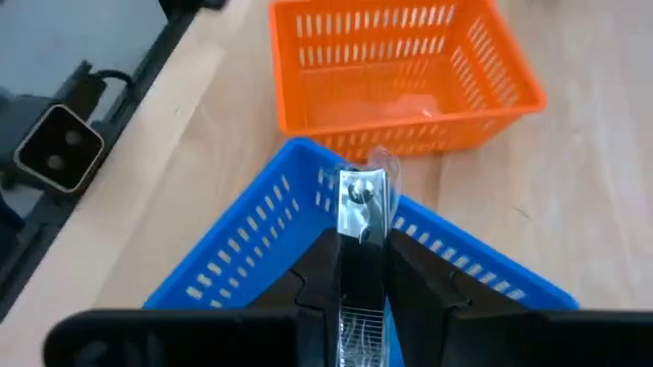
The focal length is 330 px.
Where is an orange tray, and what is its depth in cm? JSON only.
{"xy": [402, 76], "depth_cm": 26.6}
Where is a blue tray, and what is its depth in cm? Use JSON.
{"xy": [278, 218], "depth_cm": 19.0}
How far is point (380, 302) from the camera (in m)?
0.09
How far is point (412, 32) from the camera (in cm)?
25.1
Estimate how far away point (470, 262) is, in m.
0.16
